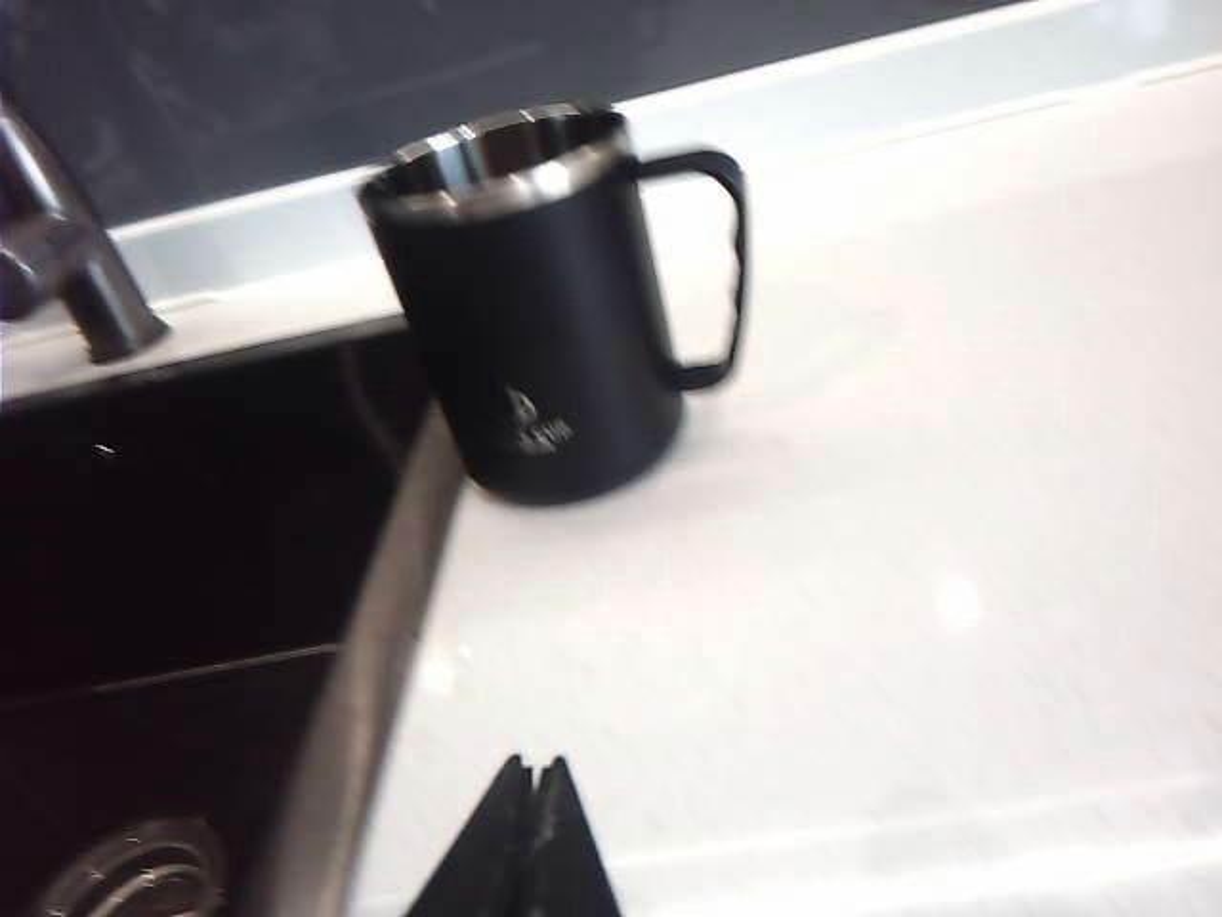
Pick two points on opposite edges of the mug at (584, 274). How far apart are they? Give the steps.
Physical span ≈ 12.3 cm
Endpoints: (520, 110), (657, 462)
Apparent span = √((657 - 520)² + (462 - 110)²) = 378 px
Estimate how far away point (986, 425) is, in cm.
27.5
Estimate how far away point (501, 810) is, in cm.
8.7
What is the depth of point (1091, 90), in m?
0.513
